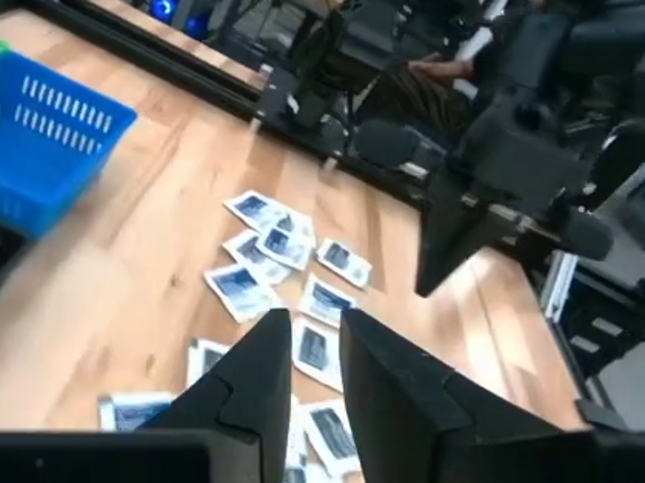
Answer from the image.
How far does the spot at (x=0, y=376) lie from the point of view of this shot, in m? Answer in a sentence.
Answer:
The estimated depth of the spot at (x=0, y=376) from the camera is 0.242 meters.
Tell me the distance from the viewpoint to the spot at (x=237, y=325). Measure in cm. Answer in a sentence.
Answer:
The spot at (x=237, y=325) sits 35.6 centimeters from the camera.
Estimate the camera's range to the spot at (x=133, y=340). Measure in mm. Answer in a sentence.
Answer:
From the lens, the spot at (x=133, y=340) is about 300 millimeters away.
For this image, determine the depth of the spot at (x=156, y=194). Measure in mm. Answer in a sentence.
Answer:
The distance from the camera to the spot at (x=156, y=194) is 421 millimeters.
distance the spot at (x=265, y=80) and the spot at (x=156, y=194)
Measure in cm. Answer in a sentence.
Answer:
A straight line from the spot at (x=265, y=80) to the spot at (x=156, y=194) would be 38.1 centimeters long.
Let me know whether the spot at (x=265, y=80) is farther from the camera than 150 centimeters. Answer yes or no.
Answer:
No
